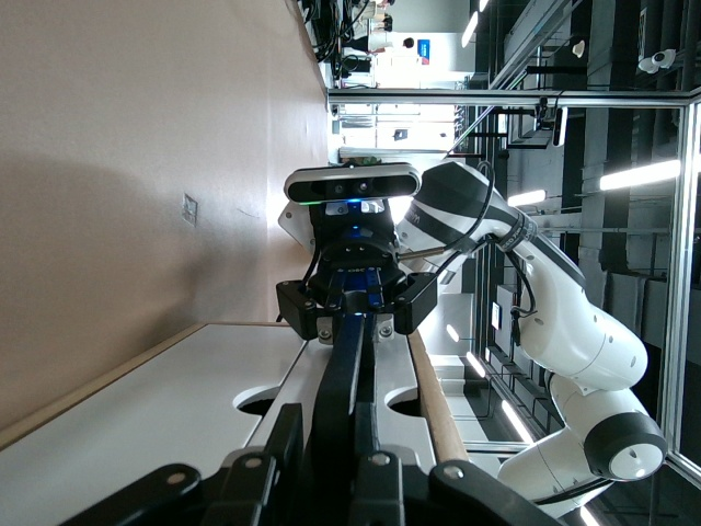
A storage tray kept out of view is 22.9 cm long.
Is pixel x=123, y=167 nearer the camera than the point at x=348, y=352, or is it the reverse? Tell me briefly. The point at x=348, y=352, by the look of it.
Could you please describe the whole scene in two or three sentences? A white robot arm with dark grey joint covers stands beside a smooth tan surface and white panels, with a black gripper in the foreground. The view is turned on its side, and metal framing surrounds the work area. Behind it is a large indoor space with bright strip lights and a few people in the distance.
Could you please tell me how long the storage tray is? The storage tray is 22.9 cm long.
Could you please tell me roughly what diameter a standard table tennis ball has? A standard table tennis ball is about 40 mm in diameter.
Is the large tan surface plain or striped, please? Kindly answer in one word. Plain
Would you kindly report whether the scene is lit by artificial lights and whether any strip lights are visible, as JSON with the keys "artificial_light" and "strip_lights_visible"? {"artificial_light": true, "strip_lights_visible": true}
